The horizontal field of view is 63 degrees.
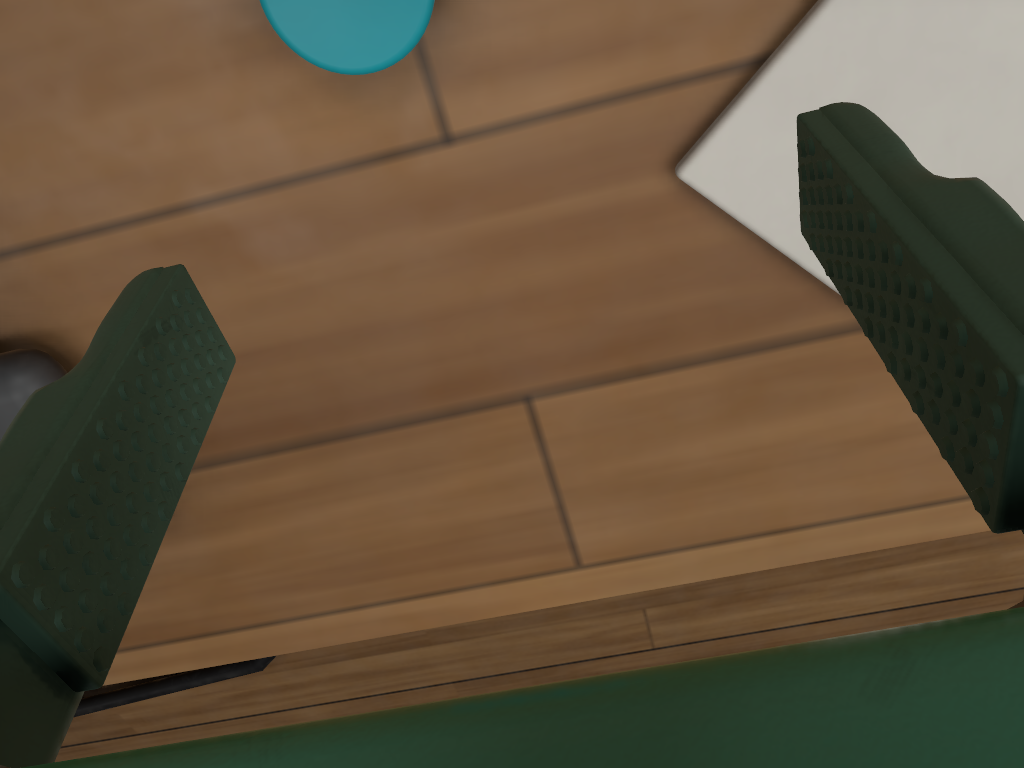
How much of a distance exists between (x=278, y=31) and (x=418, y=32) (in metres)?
0.041

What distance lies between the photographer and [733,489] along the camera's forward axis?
1.333ft

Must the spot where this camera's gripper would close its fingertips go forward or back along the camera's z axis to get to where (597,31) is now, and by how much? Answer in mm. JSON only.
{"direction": "forward", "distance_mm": 131}

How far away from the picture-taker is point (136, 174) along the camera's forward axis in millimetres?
301

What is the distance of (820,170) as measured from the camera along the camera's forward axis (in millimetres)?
123

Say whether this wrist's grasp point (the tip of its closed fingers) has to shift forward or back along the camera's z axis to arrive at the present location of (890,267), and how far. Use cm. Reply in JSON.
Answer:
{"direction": "back", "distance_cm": 4.1}

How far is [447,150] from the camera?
299 millimetres

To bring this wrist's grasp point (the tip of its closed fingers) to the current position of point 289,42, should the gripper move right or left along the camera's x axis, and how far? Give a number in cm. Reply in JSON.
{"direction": "left", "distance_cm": 6.3}

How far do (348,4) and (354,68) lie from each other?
1.8 centimetres

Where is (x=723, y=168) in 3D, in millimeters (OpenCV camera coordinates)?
(76, -77, 297)

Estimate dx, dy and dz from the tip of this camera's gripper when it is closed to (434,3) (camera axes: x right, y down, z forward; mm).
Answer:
(-21, -100, 124)

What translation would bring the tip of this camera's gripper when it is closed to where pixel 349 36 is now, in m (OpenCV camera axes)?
(-0.045, -0.080, 0.103)

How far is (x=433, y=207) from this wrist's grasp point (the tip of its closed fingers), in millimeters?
175

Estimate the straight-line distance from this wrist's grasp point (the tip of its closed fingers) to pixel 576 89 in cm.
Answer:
16.4

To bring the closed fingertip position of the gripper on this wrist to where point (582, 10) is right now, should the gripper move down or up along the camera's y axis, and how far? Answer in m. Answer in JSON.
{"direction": "up", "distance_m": 0.098}

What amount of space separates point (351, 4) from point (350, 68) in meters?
0.018

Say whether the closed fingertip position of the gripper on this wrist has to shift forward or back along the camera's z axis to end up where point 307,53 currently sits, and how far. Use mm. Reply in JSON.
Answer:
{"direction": "forward", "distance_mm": 106}

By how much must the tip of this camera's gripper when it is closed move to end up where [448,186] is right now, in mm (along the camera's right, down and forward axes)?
(-20, -50, 163)

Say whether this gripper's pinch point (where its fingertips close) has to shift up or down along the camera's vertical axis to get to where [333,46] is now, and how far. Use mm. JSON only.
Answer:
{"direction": "up", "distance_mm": 78}

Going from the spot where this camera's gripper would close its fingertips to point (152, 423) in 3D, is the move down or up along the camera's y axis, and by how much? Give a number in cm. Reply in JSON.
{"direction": "down", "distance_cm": 2.9}
